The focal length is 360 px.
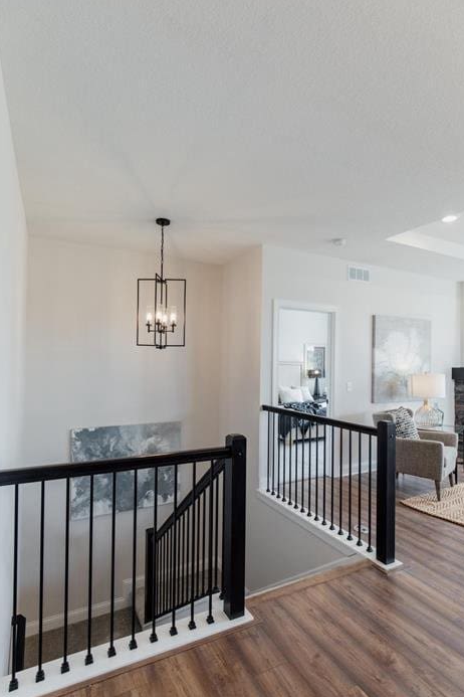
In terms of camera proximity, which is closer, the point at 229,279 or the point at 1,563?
the point at 1,563

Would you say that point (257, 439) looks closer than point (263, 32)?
No

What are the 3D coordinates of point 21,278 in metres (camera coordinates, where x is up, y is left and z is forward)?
(0.66, 2.00, 3.52)

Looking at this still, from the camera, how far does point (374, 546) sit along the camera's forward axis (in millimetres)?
2842

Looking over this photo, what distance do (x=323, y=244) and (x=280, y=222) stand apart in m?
0.92

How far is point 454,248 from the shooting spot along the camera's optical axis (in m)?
5.02

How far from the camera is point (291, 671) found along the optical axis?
165cm

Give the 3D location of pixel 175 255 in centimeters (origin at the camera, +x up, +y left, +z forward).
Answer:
(127, 78, 509)

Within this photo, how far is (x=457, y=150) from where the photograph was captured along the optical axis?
249 centimetres

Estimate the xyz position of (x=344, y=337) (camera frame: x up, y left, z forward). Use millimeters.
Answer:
(147, -1569, 5058)

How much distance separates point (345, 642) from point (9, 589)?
7.73 ft

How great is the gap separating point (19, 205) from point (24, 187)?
0.52ft

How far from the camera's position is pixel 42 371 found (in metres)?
4.32

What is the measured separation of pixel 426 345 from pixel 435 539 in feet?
11.6

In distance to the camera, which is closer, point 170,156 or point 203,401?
point 170,156

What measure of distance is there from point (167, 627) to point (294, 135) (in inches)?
118

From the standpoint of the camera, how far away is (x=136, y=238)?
174 inches

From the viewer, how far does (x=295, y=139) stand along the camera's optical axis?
2.40 metres

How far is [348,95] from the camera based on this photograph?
200 centimetres

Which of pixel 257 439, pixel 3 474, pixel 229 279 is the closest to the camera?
pixel 3 474

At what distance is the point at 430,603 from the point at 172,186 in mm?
3489

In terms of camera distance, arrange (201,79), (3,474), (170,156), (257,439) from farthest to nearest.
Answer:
1. (257,439)
2. (170,156)
3. (201,79)
4. (3,474)

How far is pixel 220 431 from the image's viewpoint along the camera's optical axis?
527 centimetres
